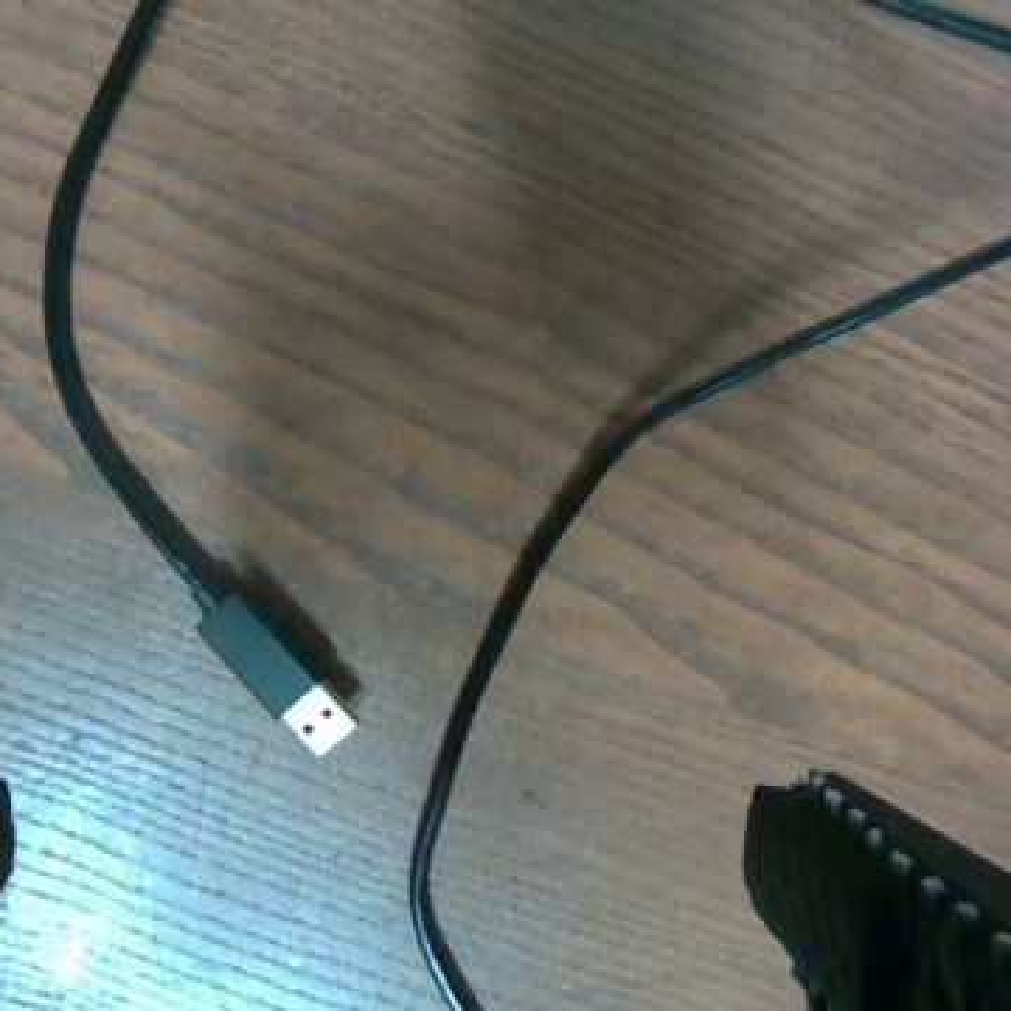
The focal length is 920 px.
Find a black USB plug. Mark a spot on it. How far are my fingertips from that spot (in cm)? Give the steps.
Where the fingertips would meet: pixel (379, 829), depth ≈ 9.5 cm
Black USB plug: pixel (242, 633), depth ≈ 19.8 cm
Forward = object depth − fingertip depth = 19.8 − 9.5 = 10.3 cm
Right of the fingertips ≈ -3.1 cm
Down from the fingertips ≈ -0.6 cm
Straight-line distance = √(forward² + right² + down²) = √(10.3² + (-3.1)² + (-0.6)²) = 10.8 cm
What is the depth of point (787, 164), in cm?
21.9
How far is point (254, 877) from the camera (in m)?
0.20
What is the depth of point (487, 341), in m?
0.21
